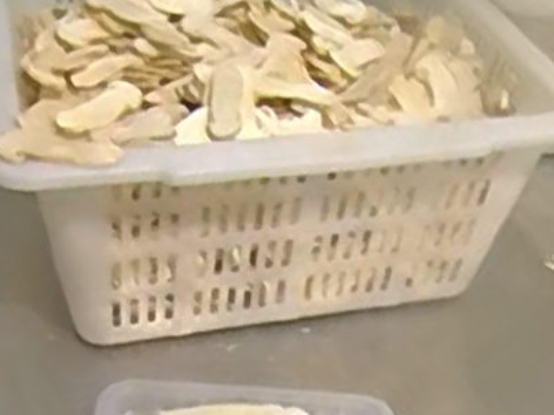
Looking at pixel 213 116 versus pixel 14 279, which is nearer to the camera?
pixel 213 116

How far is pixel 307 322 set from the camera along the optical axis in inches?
28.30

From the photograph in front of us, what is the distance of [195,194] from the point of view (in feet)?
1.936

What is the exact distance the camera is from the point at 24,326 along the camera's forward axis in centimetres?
67.8

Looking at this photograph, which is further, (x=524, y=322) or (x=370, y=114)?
(x=524, y=322)

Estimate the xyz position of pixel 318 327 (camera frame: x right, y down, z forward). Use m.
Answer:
(0.031, 0.091, 0.721)

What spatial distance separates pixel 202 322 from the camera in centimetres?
68.6

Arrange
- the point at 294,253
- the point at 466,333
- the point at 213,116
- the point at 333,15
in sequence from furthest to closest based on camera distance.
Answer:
1. the point at 333,15
2. the point at 466,333
3. the point at 294,253
4. the point at 213,116

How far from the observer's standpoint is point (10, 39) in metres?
0.671

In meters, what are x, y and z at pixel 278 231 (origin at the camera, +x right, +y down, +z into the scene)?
(0.001, 0.016, 0.640)

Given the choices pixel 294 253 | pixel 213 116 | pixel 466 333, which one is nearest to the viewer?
pixel 213 116

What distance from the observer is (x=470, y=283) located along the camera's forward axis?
2.493ft

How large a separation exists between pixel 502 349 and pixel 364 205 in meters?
0.172

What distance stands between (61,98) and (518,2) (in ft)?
1.308

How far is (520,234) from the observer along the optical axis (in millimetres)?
812

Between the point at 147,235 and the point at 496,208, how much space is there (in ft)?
0.824

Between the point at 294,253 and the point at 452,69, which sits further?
the point at 452,69

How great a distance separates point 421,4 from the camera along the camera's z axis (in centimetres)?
81.6

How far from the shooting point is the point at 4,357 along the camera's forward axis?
66.2 cm

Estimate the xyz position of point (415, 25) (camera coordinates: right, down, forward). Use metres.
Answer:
(0.120, -0.157, 0.809)

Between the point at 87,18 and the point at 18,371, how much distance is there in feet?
0.810

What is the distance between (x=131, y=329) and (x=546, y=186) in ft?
1.374

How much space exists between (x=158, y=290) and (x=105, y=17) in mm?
194
